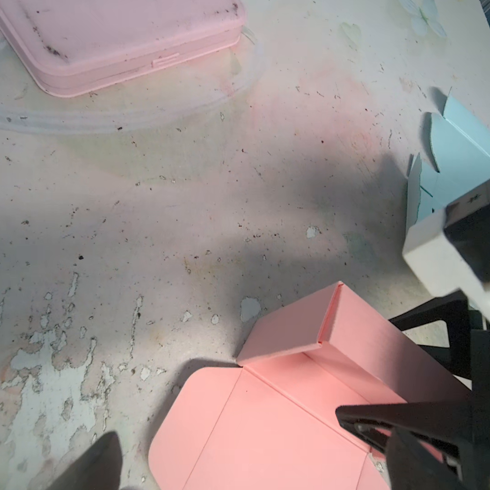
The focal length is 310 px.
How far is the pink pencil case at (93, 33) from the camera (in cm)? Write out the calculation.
True size ≈ 19.5 cm
Opposite edges: (2, 33), (240, 33)
Size in the image = 240 - 2 = 238 px
Depth = focal length × true size / size in the image = 310 × 19.5 / 238 = 25.4 cm
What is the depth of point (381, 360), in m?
0.17
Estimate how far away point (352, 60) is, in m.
0.40
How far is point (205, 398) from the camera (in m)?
0.23
